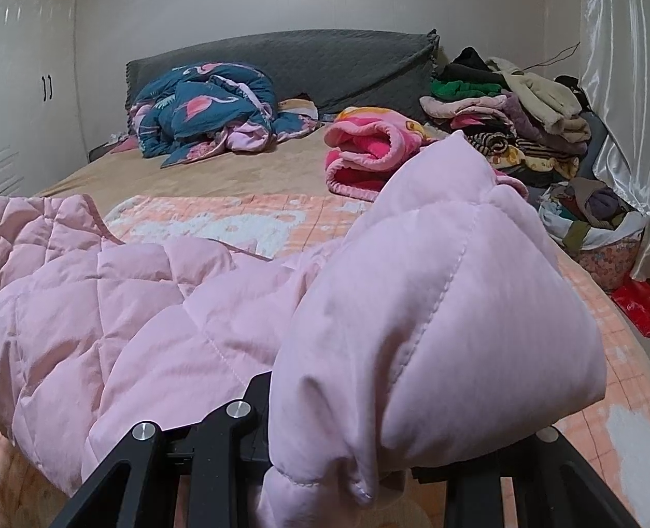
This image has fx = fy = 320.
the surface at (121,101) to the surface at (138,154) dist (m): 1.19
camera range to the surface at (121,101) (m): 1.99
the surface at (468,94) depth (from camera) (m): 1.37
distance the surface at (446,60) to the surface at (536,106) (m): 0.87
depth of the surface at (446,60) (m): 1.75
depth of the surface at (236,140) (m): 1.09
